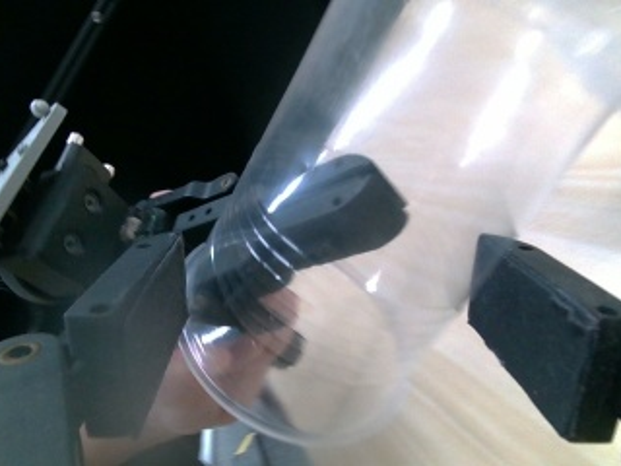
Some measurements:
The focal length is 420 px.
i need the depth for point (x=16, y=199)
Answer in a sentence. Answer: It's 6.0 in away.
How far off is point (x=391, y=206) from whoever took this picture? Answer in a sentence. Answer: It's 3.5 in away.
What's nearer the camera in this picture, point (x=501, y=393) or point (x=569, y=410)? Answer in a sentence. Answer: Point (x=569, y=410) is nearer.
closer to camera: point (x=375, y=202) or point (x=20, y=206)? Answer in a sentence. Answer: It looks like point (x=375, y=202) is nearer.
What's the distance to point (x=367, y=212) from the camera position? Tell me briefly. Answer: Approximately 3.5 in.
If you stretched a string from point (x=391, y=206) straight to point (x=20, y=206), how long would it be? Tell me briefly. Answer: roughly 5.4 in
